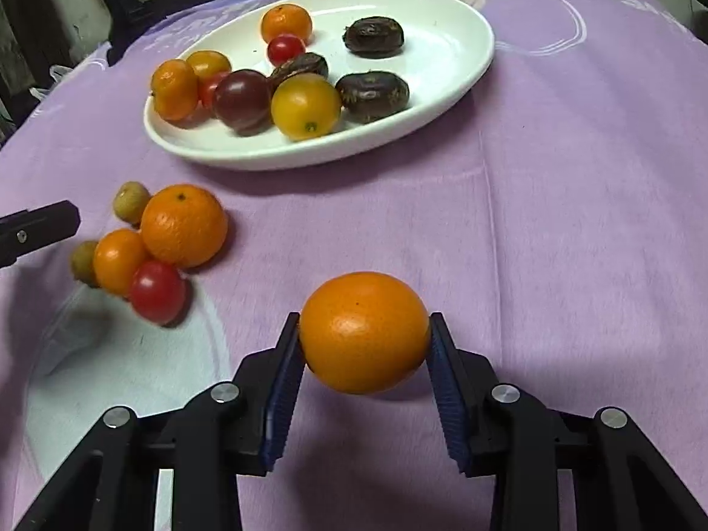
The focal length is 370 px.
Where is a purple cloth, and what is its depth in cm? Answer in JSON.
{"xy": [608, 224], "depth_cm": 14.7}
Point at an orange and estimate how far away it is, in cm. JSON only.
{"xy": [363, 328], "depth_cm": 9.8}
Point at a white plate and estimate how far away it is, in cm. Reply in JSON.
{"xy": [450, 43], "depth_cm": 25.4}
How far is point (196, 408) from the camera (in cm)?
6.8
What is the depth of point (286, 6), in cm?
27.6
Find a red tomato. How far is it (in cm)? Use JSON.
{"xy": [157, 292], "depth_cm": 14.4}
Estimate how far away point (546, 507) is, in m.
0.04
